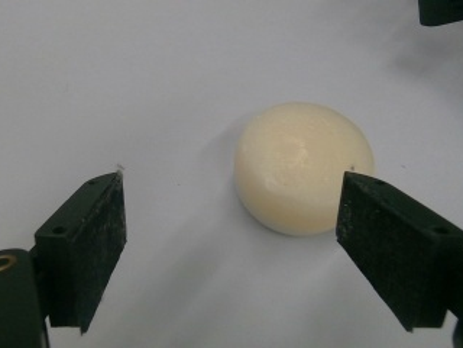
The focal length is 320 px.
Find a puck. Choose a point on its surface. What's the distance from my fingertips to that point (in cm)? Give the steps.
Where the fingertips would meet: at (225, 195), depth ≈ 11.4 cm
Puck: at (303, 163), depth ≈ 14.4 cm
Forward = object depth - fingertip depth = 14.4 - 11.4 = 3.0 cm
Right of the fingertips ≈ 3.8 cm
Down from the fingertips ≈ -1.3 cm
Total distance = sqrt(forward^2 + right^2 + down^2) = sqrt(3.0^2 + 3.8^2 + (-1.3)^2) = 5.0 cm
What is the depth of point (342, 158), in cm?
14.5
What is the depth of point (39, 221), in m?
0.169
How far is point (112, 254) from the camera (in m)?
0.087
